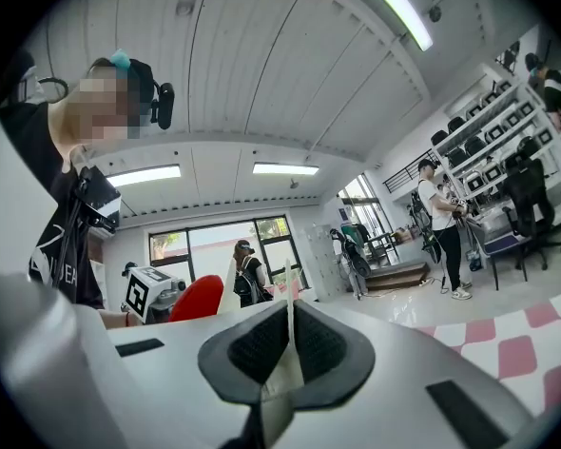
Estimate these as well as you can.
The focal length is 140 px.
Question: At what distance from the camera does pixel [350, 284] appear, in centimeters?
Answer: 329.5 centimeters

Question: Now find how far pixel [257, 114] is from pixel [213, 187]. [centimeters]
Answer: 166.7 centimeters

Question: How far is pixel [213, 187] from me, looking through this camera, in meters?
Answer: 2.738 meters

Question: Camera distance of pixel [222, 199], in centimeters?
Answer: 320.1 centimeters

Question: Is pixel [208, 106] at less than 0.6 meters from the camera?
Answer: no

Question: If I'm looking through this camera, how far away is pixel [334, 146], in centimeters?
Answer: 253.0 centimeters

